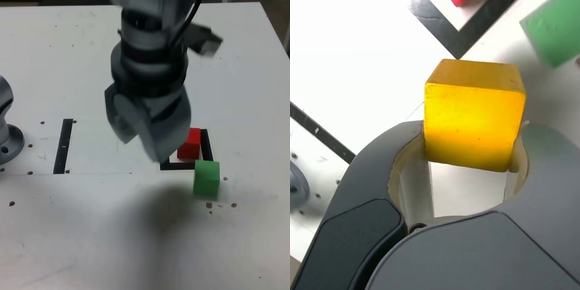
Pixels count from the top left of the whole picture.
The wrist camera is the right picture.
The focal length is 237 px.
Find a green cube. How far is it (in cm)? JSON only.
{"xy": [565, 28], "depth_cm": 15.9}
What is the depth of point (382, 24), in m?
0.220
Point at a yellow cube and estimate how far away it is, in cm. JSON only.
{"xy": [473, 115], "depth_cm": 9.5}
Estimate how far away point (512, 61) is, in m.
0.214
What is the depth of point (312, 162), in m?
0.322
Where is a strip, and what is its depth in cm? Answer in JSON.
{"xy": [304, 121], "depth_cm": 29.1}
